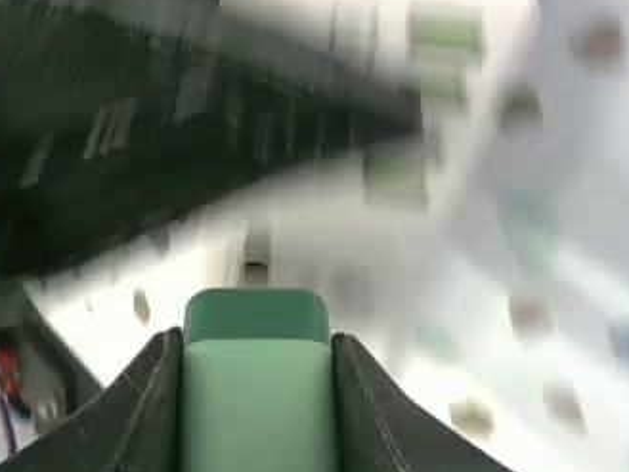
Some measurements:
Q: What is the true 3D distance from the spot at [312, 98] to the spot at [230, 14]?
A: Close to 1.7cm.
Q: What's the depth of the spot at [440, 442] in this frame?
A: Around 9.1cm.
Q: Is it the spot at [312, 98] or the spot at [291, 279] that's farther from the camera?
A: The farther one is the spot at [291, 279].
